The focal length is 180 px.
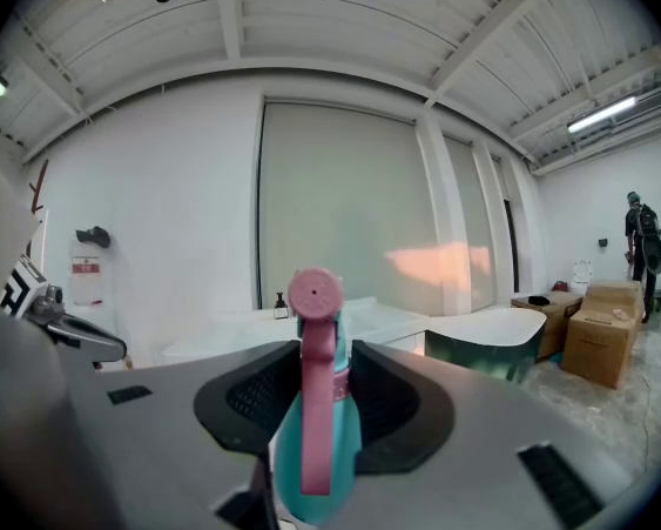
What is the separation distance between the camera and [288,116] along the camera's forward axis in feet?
4.131

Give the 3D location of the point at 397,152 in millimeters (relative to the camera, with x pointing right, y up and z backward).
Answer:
(673, 1122, -1514)

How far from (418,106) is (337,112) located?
37.99 inches

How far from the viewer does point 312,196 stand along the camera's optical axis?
4.125ft

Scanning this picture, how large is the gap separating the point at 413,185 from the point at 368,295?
3.768ft

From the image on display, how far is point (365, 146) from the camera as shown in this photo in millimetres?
1422

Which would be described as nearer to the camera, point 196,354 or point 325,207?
point 196,354

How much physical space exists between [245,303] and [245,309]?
3.4 centimetres

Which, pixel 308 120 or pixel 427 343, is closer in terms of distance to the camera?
pixel 427 343

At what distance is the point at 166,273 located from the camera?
846 mm

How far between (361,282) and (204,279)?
103.3 centimetres

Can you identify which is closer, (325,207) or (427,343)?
(427,343)

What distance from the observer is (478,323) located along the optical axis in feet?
3.249

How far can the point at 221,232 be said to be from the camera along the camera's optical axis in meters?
0.945

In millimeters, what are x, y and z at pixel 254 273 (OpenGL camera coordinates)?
(-476, -54, -1055)

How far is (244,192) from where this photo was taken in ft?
3.250

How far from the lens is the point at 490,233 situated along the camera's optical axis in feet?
5.945

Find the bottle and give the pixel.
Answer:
(319, 434)
